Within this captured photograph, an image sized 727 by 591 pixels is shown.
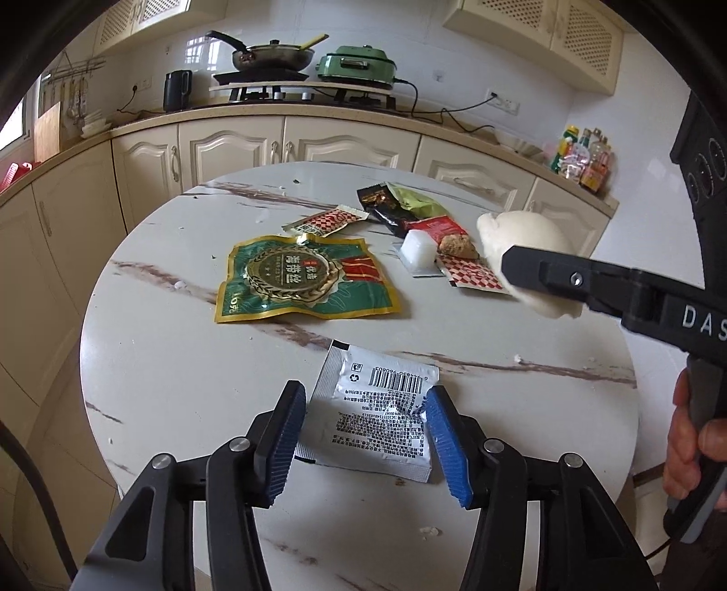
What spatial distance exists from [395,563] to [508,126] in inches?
64.82

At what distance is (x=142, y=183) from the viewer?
2.873 feet

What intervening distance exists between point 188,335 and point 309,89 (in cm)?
103.5

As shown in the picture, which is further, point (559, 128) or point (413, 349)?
point (559, 128)

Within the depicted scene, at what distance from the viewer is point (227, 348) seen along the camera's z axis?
17.6 centimetres

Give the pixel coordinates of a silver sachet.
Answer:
(380,423)

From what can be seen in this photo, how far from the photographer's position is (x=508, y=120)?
1083 mm

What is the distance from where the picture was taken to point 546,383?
0.196 metres

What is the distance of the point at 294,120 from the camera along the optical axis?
744 millimetres

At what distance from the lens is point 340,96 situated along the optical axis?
89.4 cm

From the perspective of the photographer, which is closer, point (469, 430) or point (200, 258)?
point (469, 430)

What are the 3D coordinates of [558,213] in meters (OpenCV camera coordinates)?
(0.725, -0.392, 0.865)

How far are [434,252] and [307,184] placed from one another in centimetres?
25.3

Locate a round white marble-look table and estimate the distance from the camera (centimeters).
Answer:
(182, 400), 14.3 centimeters

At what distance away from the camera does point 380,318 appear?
217 mm

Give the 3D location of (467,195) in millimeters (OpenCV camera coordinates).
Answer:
(201, -242, 512)

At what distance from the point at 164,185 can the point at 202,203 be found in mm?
933

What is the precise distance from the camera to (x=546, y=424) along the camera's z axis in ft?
0.550

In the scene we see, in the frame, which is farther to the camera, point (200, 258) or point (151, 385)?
point (200, 258)
